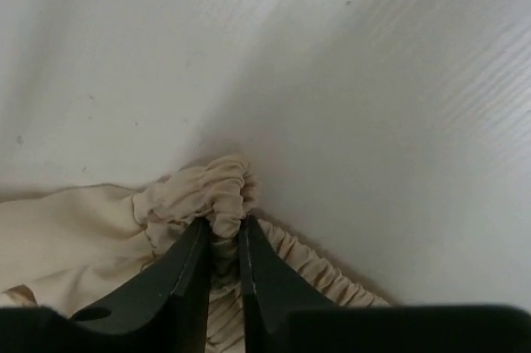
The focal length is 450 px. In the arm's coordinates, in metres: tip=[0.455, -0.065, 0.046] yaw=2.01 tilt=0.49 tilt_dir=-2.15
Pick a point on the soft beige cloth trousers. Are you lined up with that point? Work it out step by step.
Soft beige cloth trousers: at (47, 233)
Spot straight below the gripper: (226, 225)
Gap right in the image ≈ -0.072 m
Gap up in the image ≈ -0.015 m
Image right, in the arm's axes = (cos(yaw), sin(yaw)) = (cos(2.01), sin(2.01)) = (-0.425, 0.905)
Image up, in the arm's axes = (-sin(yaw), cos(yaw)) = (-0.905, -0.425)
Move = gap right · image right + gap up · image up = -0.072 · (-0.425, 0.905) + (-0.015) · (-0.905, -0.425) = (0.044, -0.059) m
Goal = tip + move = (0.455, -0.065) + (0.044, -0.059) = (0.499, -0.124) m
Length of the move = √(0.044² + (-0.059)²) = 0.074 m
Lined up (within 0.02 m)? 0.074 ≥ 0.02, so no
